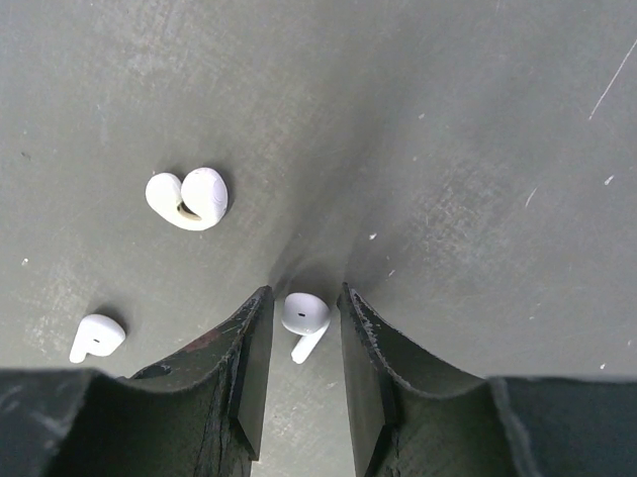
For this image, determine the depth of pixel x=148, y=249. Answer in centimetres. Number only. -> 15.4
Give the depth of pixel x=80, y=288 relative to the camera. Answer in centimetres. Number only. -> 16.3
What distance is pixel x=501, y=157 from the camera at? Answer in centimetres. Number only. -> 12.9
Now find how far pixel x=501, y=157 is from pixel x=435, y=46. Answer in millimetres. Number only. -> 41
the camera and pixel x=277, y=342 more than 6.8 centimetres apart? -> yes
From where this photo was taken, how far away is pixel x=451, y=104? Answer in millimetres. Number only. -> 125
